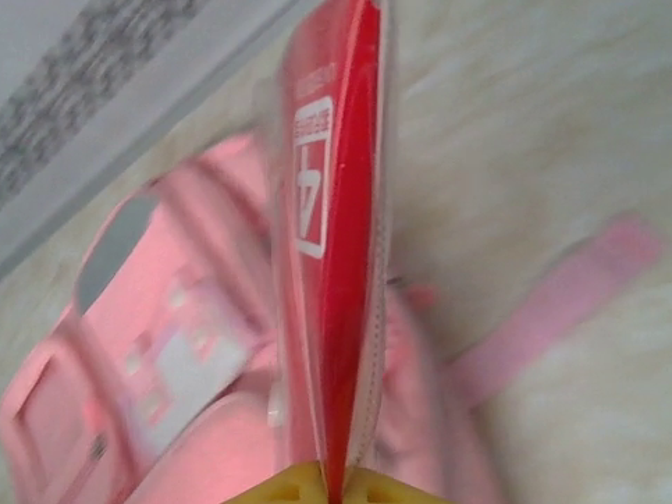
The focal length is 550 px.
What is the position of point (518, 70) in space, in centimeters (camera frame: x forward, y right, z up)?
(33.1, 10.7, 10.7)

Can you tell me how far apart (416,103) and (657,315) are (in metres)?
0.20

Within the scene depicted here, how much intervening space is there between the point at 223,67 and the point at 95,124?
0.15m

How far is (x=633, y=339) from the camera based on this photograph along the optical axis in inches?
10.14

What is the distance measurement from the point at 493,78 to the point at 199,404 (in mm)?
262

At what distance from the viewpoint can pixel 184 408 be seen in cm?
31.9

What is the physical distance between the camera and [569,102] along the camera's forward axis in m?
0.31

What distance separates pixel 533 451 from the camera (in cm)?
26.9

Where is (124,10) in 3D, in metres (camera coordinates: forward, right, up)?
(0.464, -0.176, 0.201)

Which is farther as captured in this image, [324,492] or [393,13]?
[393,13]

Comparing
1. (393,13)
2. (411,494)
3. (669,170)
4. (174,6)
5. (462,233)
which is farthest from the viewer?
(174,6)

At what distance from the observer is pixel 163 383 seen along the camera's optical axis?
335mm

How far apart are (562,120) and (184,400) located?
269 mm

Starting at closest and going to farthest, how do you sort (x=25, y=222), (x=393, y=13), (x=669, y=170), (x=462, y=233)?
(x=669, y=170), (x=462, y=233), (x=393, y=13), (x=25, y=222)

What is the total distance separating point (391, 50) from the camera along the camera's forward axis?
0.39 m

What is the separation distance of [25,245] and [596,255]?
0.63 metres

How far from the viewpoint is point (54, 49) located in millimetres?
478

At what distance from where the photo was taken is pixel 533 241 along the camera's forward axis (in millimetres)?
298

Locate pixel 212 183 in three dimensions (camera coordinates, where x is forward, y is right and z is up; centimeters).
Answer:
(36.6, -8.2, 4.5)

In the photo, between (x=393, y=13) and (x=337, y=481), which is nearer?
(x=337, y=481)

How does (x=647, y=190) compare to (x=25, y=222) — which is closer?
(x=647, y=190)

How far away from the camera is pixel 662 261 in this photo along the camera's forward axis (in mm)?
260

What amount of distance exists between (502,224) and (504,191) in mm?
20
